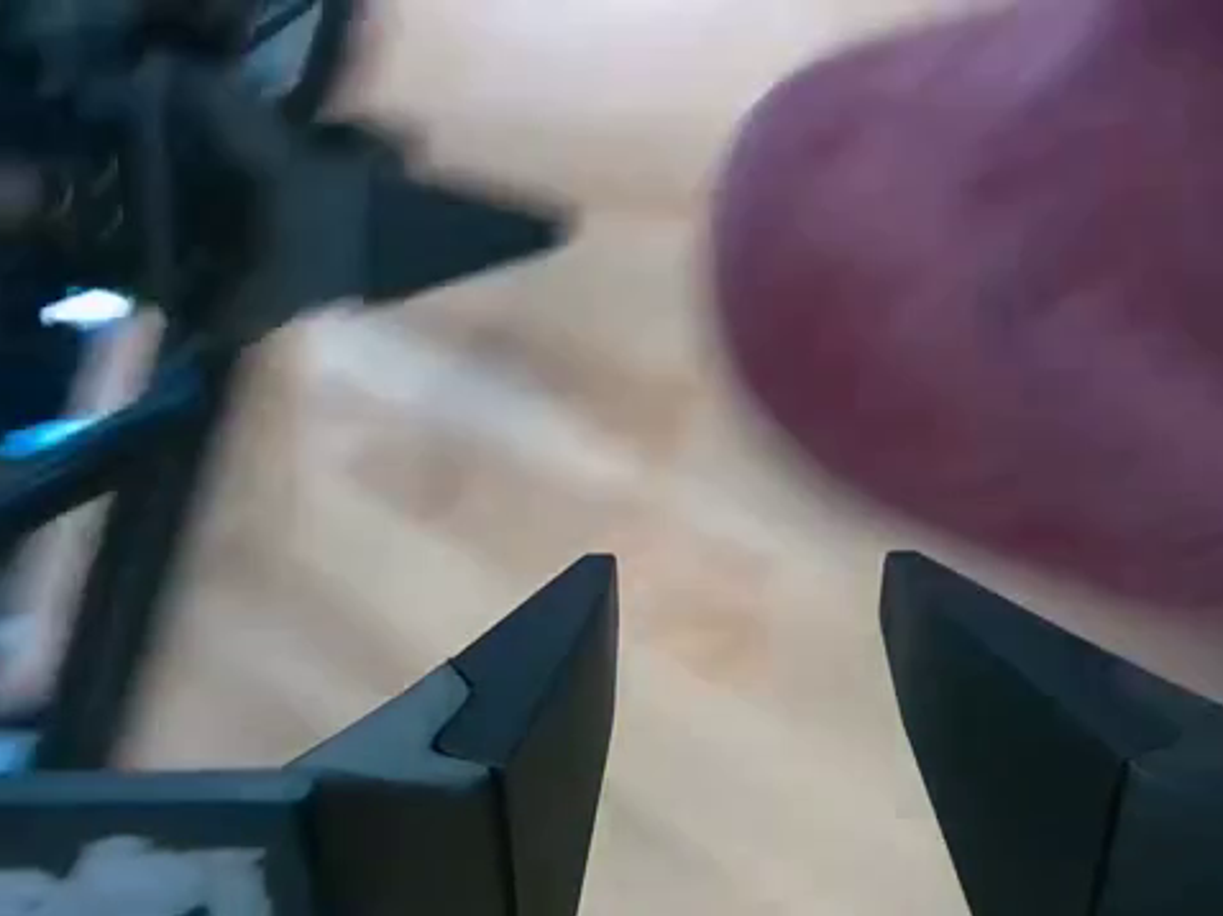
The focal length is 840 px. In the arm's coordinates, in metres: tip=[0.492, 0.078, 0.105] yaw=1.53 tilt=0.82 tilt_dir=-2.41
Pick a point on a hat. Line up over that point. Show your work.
Hat: pixel (1127, 282)
Where the gripper would land: (1016, 613)
Error right in the picture ~ 0.030 m
Error up in the picture ~ 0.075 m
Picture right, in the arm's axes = (cos(yaw), sin(yaw)) = (cos(1.53), sin(1.53)) = (0.041, 0.999)
Picture up, in the arm's axes = (-sin(yaw), cos(yaw)) = (-0.999, 0.041)
Move = error right * picture right + error up * picture up = 0.030 * (0.041, 0.999) + 0.075 * (-0.999, 0.041) = (-0.074, 0.033) m
Goal = tip + move = (0.492, 0.078) + (-0.074, 0.033) = (0.418, 0.111) m
Length of the move = sqrt((-0.074)**2 + 0.033**2) = 0.081 m
Lined up before the move (within 0.02 m)? 0.081 >= 0.02, so no
